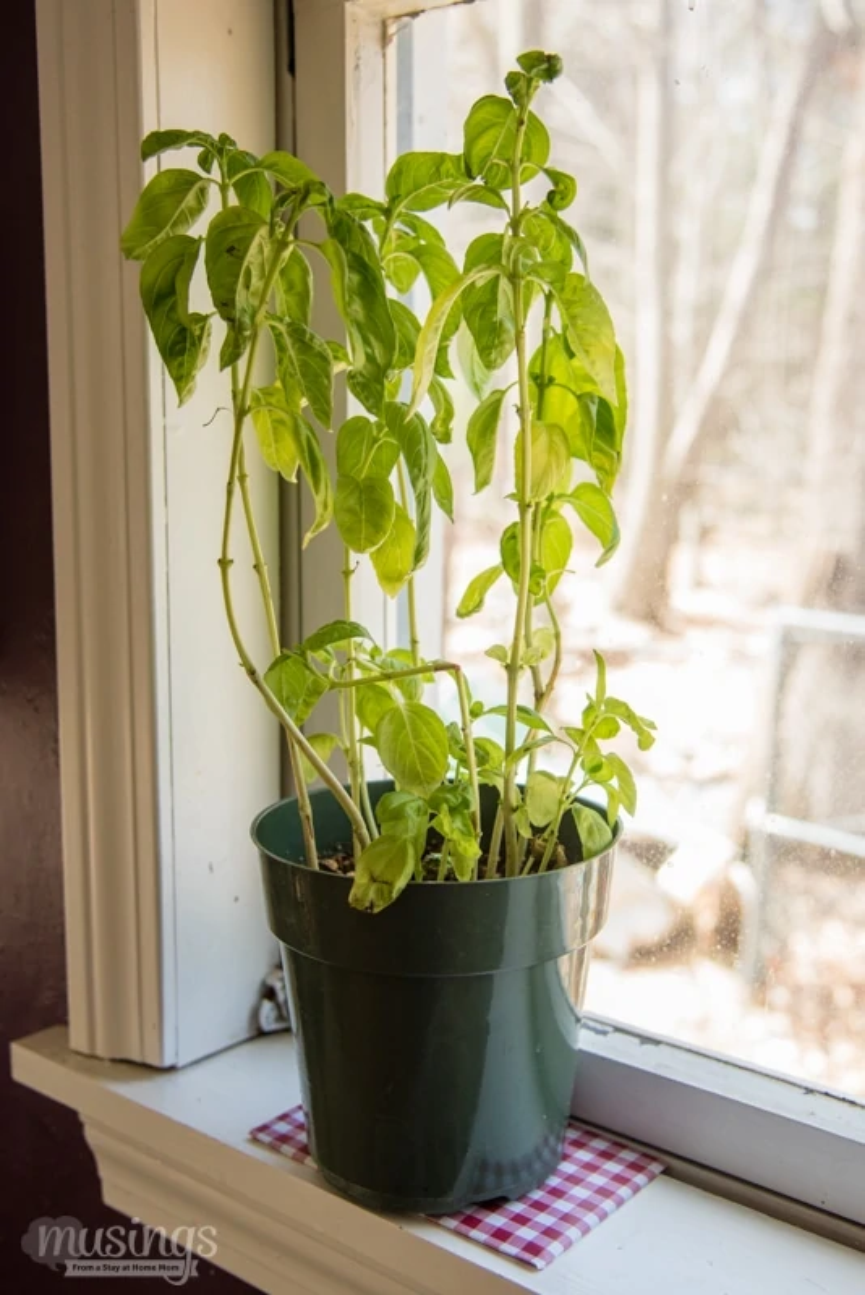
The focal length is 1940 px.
1. What is the true length of the red and white checkered mat, not its size in pixels? Round it.
Physically, the red and white checkered mat is about 17 centimetres in length.
2. How long is it, the dark green plastic pot? Round it.
The object referred to as the dark green plastic pot is roughly 18 centimetres long.
3. What depth would a depth sensor at the camera report for the leafy stem at x=522, y=523? Round it.
Looking through the camera, the leafy stem at x=522, y=523 is about 81 centimetres away.
4. Tell me the distance from the viewpoint to the red and white checkered mat. Round it.
Looking through the camera, the red and white checkered mat is about 86 centimetres away.
